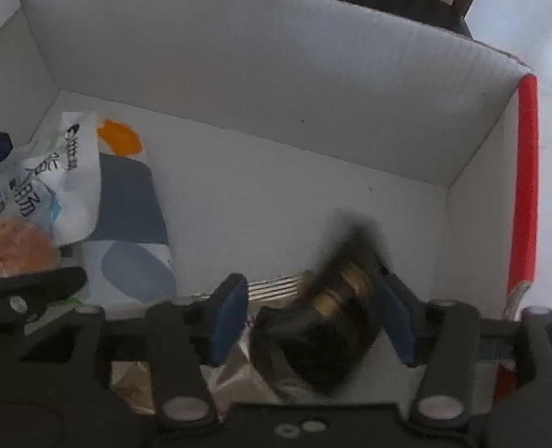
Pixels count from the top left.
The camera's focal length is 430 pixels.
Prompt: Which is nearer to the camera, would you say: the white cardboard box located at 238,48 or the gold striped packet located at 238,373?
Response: gold striped packet

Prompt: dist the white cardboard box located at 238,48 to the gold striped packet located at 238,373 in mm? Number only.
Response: 142

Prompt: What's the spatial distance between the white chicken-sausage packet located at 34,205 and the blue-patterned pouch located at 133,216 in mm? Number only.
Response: 48

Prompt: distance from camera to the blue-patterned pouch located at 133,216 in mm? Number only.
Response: 196

